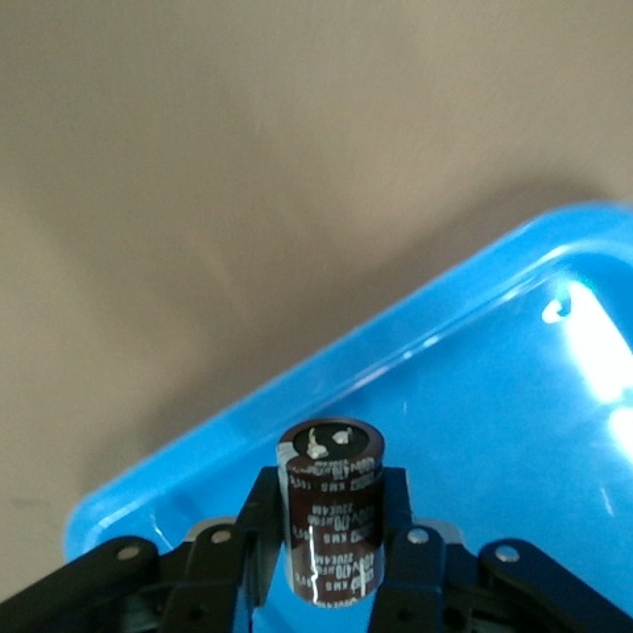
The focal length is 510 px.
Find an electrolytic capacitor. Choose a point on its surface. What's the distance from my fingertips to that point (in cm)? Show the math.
Where the fingertips would meet: pixel (332, 515), depth ≈ 16.4 cm
Electrolytic capacitor: pixel (330, 509), depth ≈ 13.3 cm
Ahead = object depth − fingertip depth = 13.3 − 16.4 = -3.1 cm
Right of the fingertips ≈ 0.1 cm
Down from the fingertips ≈ -1.3 cm
Total distance = √(ahead² + right² + down²) = √((-3.1)² + 0.1² + (-1.3)²) = 3.4 cm
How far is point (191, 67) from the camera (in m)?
0.183
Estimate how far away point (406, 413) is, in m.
0.202
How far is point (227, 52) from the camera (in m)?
0.180
